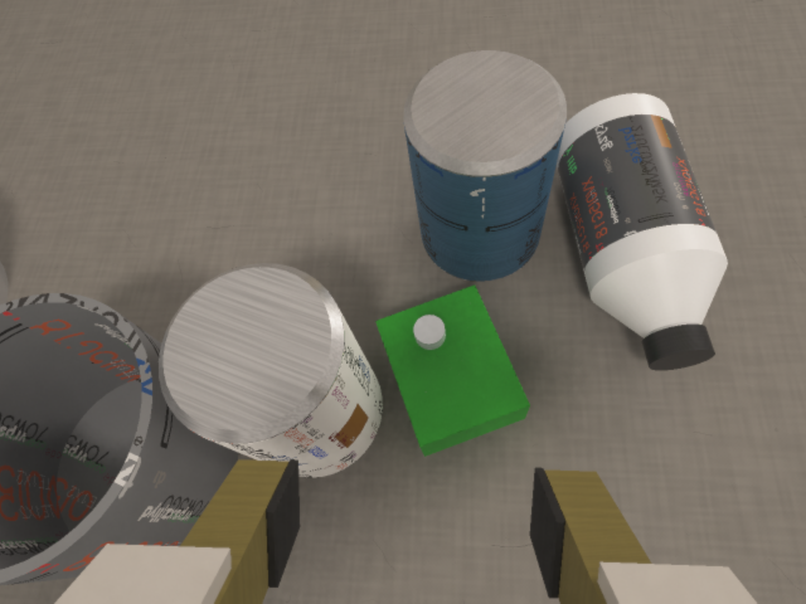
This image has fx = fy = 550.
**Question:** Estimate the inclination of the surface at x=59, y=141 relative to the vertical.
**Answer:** approximately 90°

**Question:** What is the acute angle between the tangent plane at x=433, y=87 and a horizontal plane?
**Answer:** approximately 0°

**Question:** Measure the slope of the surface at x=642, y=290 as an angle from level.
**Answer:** approximately 51°

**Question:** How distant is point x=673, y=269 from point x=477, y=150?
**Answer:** approximately 10.8 centimetres

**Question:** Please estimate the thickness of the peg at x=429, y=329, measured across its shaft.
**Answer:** approximately 1.6 centimetres

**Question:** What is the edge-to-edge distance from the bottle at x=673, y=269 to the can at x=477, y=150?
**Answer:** approximately 1.1 centimetres

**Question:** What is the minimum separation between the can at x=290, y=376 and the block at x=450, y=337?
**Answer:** approximately 1.0 centimetres

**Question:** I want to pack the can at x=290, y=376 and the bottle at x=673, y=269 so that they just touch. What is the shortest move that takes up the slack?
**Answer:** approximately 12.2 centimetres

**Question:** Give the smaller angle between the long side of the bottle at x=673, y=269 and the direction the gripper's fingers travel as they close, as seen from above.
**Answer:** approximately 83°

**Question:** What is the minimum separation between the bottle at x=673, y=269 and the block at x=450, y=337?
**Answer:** approximately 5.4 centimetres

